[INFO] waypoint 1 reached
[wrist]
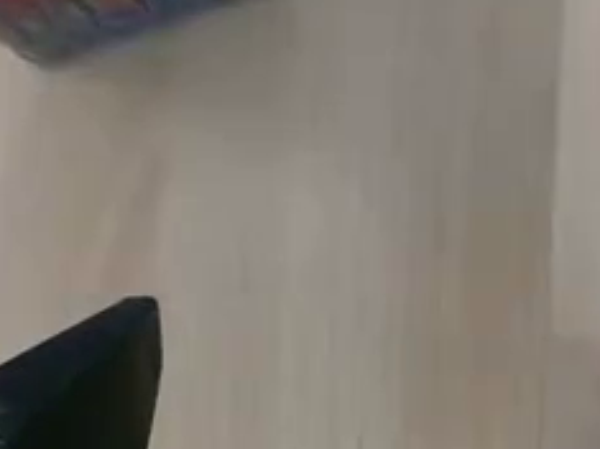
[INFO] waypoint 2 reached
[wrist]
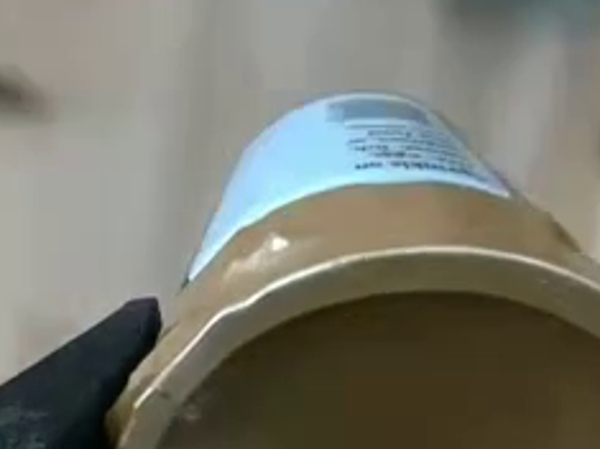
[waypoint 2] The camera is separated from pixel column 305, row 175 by 0.102 m.
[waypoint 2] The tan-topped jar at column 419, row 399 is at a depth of 0.081 m.
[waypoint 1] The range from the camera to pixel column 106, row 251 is 0.168 m.
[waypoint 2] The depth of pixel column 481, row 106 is 0.318 m.
